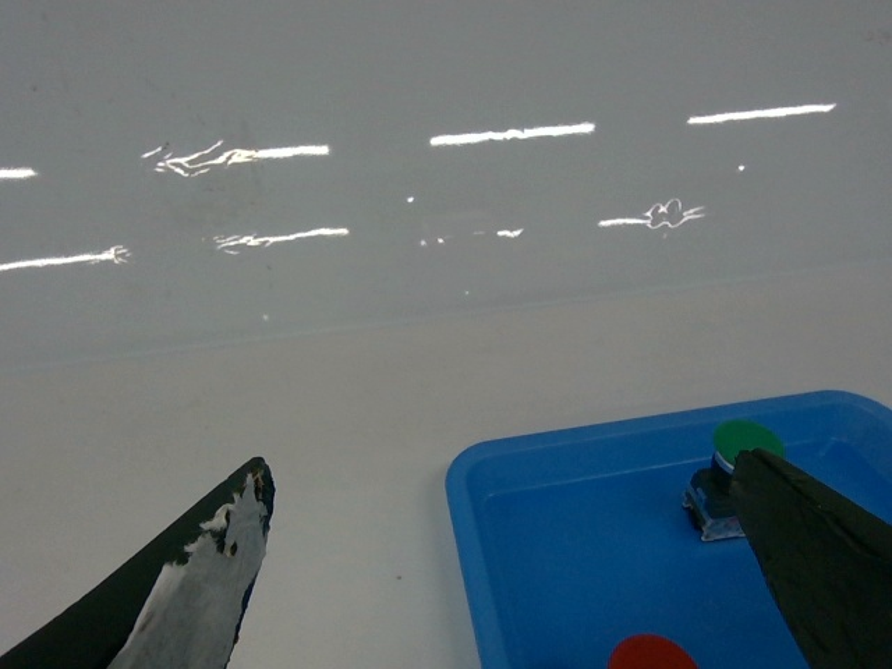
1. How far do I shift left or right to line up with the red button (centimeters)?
6.8 centimetres right
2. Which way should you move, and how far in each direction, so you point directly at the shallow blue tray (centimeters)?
6.7 centimetres right and 21.0 centimetres down
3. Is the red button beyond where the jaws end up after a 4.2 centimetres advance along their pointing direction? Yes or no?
Yes
